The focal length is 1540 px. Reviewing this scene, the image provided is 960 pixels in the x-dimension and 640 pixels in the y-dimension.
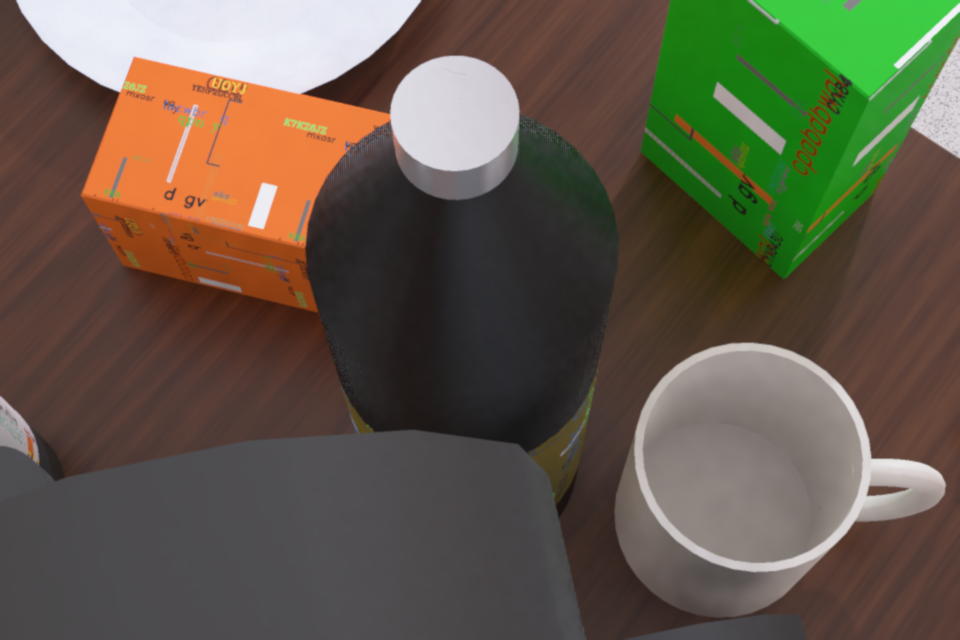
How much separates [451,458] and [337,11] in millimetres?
523

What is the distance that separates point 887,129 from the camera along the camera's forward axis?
59.3 centimetres

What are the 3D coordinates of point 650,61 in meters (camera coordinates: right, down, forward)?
(0.079, -0.120, 0.715)

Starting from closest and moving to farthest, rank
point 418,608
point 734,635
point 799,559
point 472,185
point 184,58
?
1. point 418,608
2. point 472,185
3. point 734,635
4. point 799,559
5. point 184,58

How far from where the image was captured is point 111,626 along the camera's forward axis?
200 mm

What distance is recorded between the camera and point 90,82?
0.71m

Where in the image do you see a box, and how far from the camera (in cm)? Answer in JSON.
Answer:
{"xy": [218, 178], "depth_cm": 61.3}

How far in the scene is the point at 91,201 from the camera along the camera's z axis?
0.61m

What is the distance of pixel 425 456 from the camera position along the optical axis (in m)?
0.22

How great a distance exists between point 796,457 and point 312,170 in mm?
230

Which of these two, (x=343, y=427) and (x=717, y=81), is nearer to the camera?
(x=717, y=81)

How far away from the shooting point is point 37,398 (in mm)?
662

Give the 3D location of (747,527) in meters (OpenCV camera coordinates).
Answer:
(0.110, 0.085, 0.635)

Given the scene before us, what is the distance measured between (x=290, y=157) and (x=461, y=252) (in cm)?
24.7

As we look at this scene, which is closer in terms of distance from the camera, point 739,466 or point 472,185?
point 472,185

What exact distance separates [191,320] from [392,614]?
482 mm

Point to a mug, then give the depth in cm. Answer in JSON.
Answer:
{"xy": [750, 479], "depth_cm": 64.2}

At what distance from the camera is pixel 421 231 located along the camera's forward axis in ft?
1.25

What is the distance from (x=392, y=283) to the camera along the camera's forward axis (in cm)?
39.8
